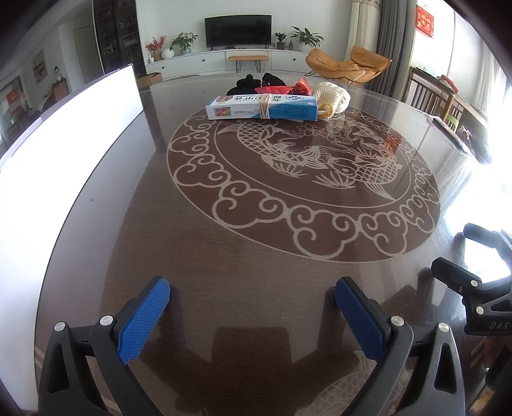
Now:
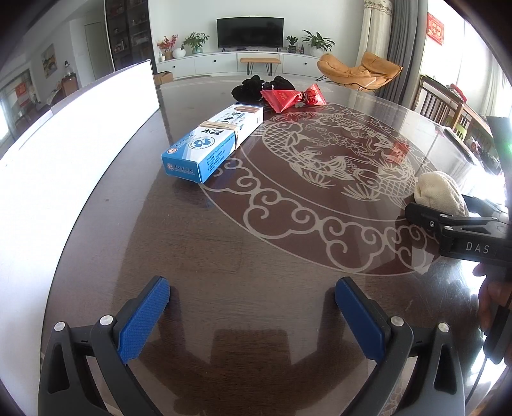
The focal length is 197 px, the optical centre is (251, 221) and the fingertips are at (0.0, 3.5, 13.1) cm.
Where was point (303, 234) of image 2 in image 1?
[269, 223]
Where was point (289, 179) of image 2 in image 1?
[259, 171]
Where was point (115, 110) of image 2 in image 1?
[100, 114]
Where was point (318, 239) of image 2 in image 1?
[286, 227]
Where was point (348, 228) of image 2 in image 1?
[318, 216]
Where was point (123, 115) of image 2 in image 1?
[108, 118]
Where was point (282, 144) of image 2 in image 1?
[256, 137]
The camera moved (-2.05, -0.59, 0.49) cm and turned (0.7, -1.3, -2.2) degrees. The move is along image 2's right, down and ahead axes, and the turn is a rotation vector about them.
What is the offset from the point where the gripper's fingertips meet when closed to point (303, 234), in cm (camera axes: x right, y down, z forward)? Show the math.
Match in image 1: (269, 223)
Lens distortion: small
Without the rotation = (269, 223) rotated by (-0.7, 1.3, 2.2) degrees = (273, 226)
Shift in x = 273 - 303 = -30 px
Pixels from centre = 273 - 251 = 22 px
Depth = (focal length * move right - pixels from centre * move ahead) / shift = (197 * (-2.05) - 22 * 0.49) / (-30) = (-403.85 - 10.78) / (-30) = -414.63 / (-30) = 13.8 cm
Right of the camera = (x - centre x) * depth / focal length = (303 - 251) * 13.8 / 197 = 3.6 cm
Down from the camera = (y - centre y) * depth / focal length = (234 - 221) * 13.8 / 197 = 0.9 cm
From the fingertips = (right, down, depth) - fingertips = (3.6, 0.9, 13.8) - (0.0, 3.5, 13.1) = (3.6, -2.6, 0.7) cm
Between the fingers? no
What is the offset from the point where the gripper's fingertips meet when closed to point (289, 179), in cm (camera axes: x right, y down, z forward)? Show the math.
Match in image 1: (259, 171)
Lens distortion: small
Without the rotation = (259, 171) rotated by (-0.7, 1.3, 2.2) degrees = (265, 174)
Shift in x = 265 - 289 = -24 px
Pixels from centre = 265 - 251 = 14 px
Depth = (focal length * move right - pixels from centre * move ahead) / shift = (197 * (-2.05) - 14 * 0.49) / (-24) = (-403.85 - 6.86) / (-24) = -410.71 / (-24) = 17.1 cm
Right of the camera: about 3.4 cm
Down from the camera: about -3.8 cm
From the fingertips = (right, down, depth) - fingertips = (3.4, -3.8, 17.1) - (0.0, 3.5, 13.1) = (3.4, -7.3, 4.0) cm
Between the fingers? no
